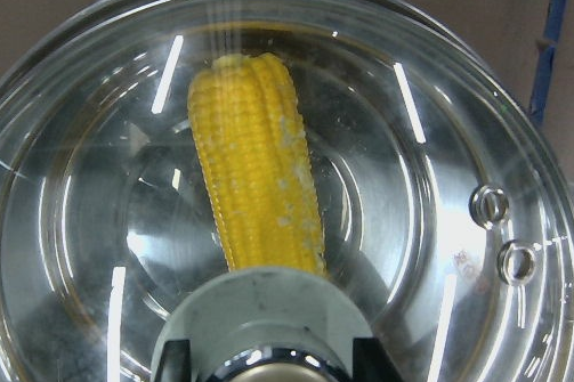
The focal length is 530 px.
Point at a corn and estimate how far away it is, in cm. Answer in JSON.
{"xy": [245, 120], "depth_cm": 22.4}
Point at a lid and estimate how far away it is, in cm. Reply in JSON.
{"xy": [73, 228], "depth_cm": 25.1}
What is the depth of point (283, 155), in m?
0.230
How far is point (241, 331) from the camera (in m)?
0.147
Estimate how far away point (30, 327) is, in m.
0.218
